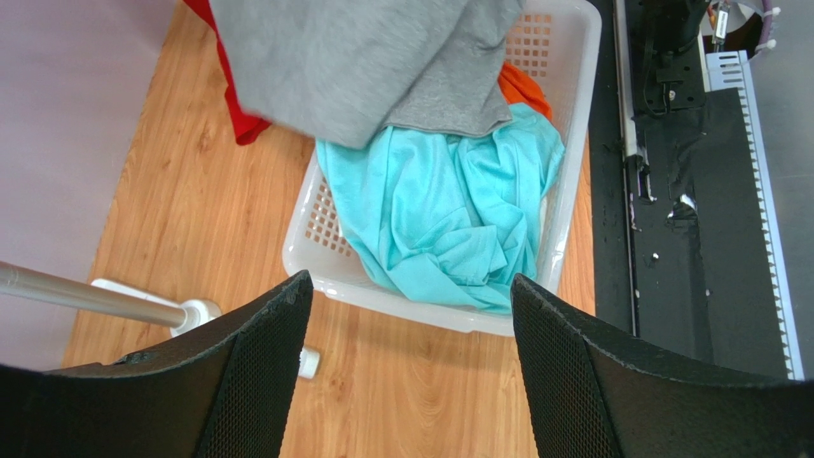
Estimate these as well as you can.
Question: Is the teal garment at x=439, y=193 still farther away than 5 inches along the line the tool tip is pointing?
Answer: yes

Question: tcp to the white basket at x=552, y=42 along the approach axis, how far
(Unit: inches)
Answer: 14.8 inches ahead.

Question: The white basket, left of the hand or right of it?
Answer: The answer is right.

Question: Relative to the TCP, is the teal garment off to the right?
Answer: yes

